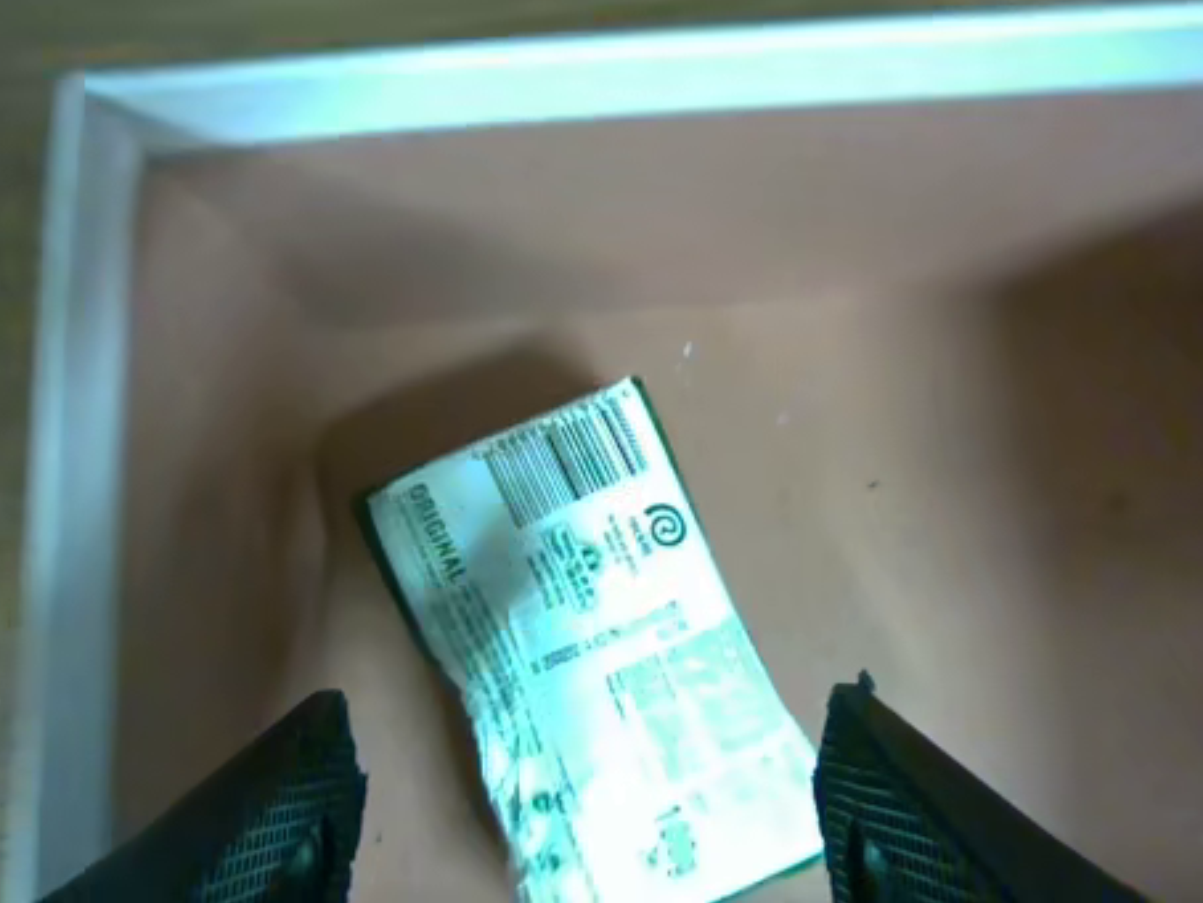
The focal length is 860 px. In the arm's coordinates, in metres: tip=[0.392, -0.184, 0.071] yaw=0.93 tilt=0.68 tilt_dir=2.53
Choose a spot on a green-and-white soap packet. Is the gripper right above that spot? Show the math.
Green-and-white soap packet: pixel (581, 644)
Spot straight below the gripper: (595, 697)
Gap right in the picture ≈ -0.003 m
Gap up in the picture ≈ 0.009 m
Picture right, in the arm's axes = (cos(yaw), sin(yaw)) = (cos(0.93), sin(0.93)) = (0.598, 0.802)
Picture up, in the arm's axes = (-sin(yaw), cos(yaw)) = (-0.802, 0.598)
Move = gap right × picture right + gap up × picture up = -0.003 × (0.598, 0.802) + 0.009 × (-0.802, 0.598) = (-0.009, 0.003) m
Target = tip + move = (0.392, -0.184) + (-0.009, 0.003) = (0.383, -0.181) m
Length of the move = √((-0.009)² + 0.003²) = 0.009 m
Lined up (within 0.02 m)? 0.009 < 0.02, so yes
